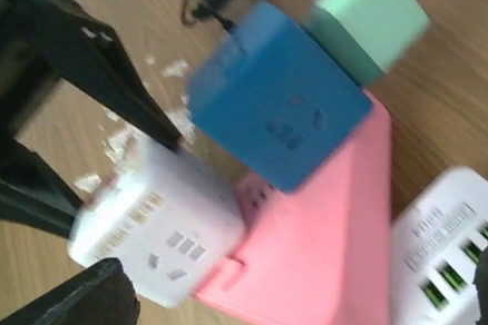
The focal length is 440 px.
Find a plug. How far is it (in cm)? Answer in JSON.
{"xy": [164, 214], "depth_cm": 18.6}
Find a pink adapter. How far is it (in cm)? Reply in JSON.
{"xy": [308, 275], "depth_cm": 16.7}
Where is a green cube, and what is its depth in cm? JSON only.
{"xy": [364, 19], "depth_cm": 18.6}
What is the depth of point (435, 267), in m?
0.17
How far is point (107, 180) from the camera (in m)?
0.21
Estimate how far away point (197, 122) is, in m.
0.18
